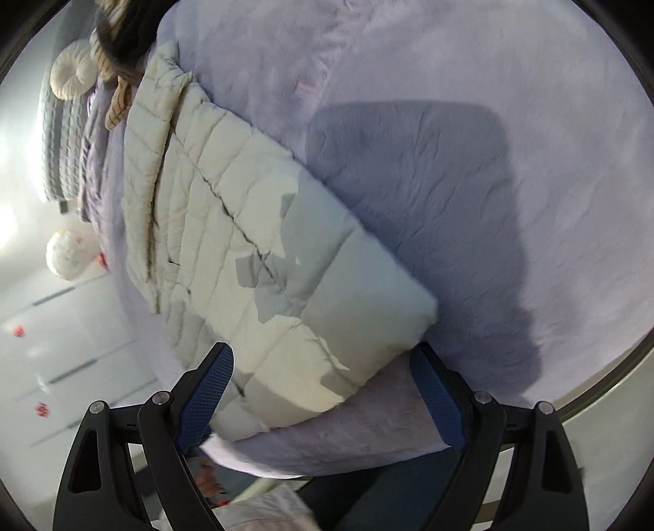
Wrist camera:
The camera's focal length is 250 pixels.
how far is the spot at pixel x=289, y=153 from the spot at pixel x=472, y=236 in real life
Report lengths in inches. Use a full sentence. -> Taking depth into account, the spot at pixel x=472, y=236 and the spot at pixel x=289, y=153 are 4.6in apart.
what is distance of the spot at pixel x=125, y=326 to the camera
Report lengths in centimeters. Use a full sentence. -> The depth of the spot at pixel x=125, y=326 is 150.2cm.
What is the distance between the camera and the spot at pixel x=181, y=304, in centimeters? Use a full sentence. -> From the viewpoint of this photo, the spot at pixel x=181, y=304 is 27.6cm away.
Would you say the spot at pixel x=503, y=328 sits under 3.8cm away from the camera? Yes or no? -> No.
